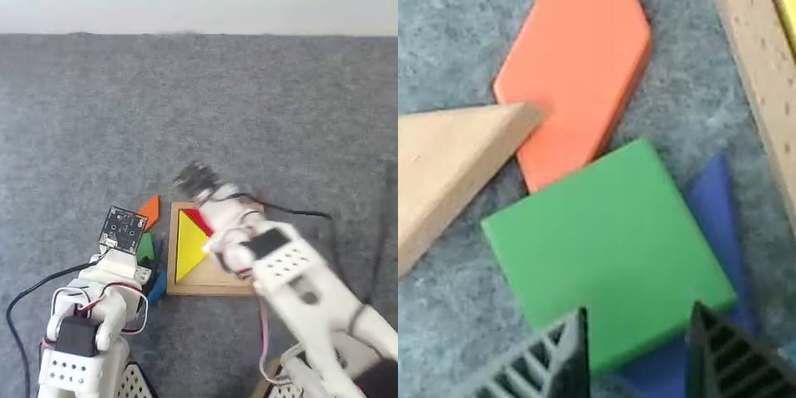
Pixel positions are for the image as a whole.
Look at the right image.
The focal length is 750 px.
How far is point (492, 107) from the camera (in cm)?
15.4
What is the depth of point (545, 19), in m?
0.16
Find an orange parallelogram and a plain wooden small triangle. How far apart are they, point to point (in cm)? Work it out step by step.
Orange parallelogram: at (575, 45), depth ≈ 15.7 cm
Plain wooden small triangle: at (440, 177), depth ≈ 15.2 cm
Gap across the image ≈ 3.8 cm
Depth gap = 15.7 - 15.2 = 0.5 cm
Straight-line distance = √(gap across the image² + depth gap²) = √(3.8² + 0.5²) = 3.8 cm
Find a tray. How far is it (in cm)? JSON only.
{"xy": [788, 122], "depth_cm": 15.0}
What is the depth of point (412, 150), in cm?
15.6
